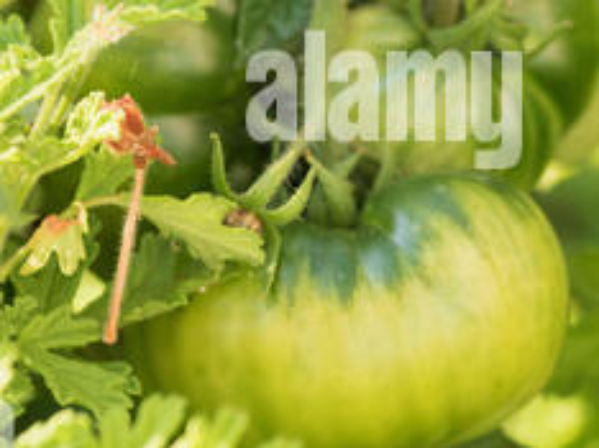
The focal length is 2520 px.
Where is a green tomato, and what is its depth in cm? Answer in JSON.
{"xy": [380, 328], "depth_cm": 47.2}
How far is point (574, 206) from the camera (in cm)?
69.4
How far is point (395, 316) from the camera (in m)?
0.473
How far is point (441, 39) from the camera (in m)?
0.507
